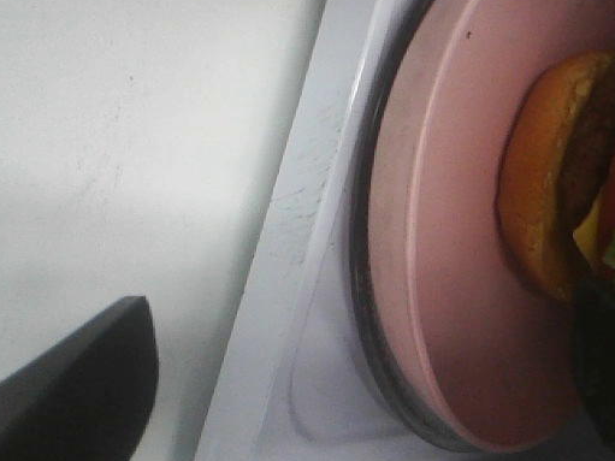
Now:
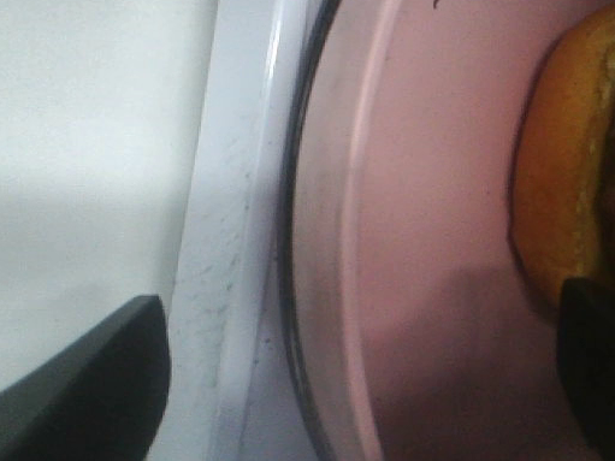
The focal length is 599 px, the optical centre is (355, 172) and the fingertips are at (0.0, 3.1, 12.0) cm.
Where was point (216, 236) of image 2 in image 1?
[309, 169]
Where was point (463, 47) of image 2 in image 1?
[482, 65]
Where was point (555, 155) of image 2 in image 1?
[534, 147]
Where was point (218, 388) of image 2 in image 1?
[304, 264]
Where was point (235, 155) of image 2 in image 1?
[329, 117]
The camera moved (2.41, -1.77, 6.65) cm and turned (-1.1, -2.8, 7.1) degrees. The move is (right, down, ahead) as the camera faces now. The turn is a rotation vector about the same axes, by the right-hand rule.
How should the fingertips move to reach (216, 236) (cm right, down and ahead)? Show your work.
Same point in image 1: (309, 169)
Lens distortion: small
Without the rotation = (309, 169) rotated by (1.1, 2.8, -7.1) degrees = (338, 161)
Parallax in x = 338 - 216 = 122 px
Pixels from centre = 338 - 355 = -17 px
Depth = (focal length · move right - pixels from centre · move ahead) / parallax = (599 · 2.41 - (-17) · 6.65) / 122 = (1443.59 - (-113.05)) / 122 = 1556.64 / 122 = 12.8 cm
Right of the camera = (x - centre x) · depth / focal length = (216 - 355) · 12.8 / 599 = -3.0 cm
Down from the camera = (y - centre y) · depth / focal length = (236 - 172) · 12.8 / 599 = 1.4 cm
From the fingertips = (right, down, depth) - fingertips = (-3.0, 1.4, 12.8) - (0.0, 3.1, 12.0) = (-3.0, -1.7, 0.8) cm
Would closing now pinch that exact spot? maybe
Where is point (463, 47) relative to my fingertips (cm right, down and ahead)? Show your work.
Same point in image 1: (482, 65)
Lens distortion: small
Without the rotation = (482, 65) rotated by (1.1, 2.8, -7.1) degrees = (498, 35)
Parallax in x = 498 - 463 = 35 px
Pixels from centre = 498 - 355 = 143 px
Depth = (focal length · move right - pixels from centre · move ahead) / parallax = (599 · 2.41 - 143 · 6.65) / 35 = (1443.59 - 950.95) / 35 = 492.64 / 35 = 14.1 cm
Right of the camera = (x - centre x) · depth / focal length = (463 - 355) · 14.1 / 599 = 2.5 cm
Down from the camera = (y - centre y) · depth / focal length = (47 - 172) · 14.1 / 599 = -2.9 cm
From the fingertips = (right, down, depth) - fingertips = (2.5, -2.9, 14.1) - (0.0, 3.1, 12.0) = (2.5, -6.0, 2.1) cm
Would closing now pinch that exact spot? no
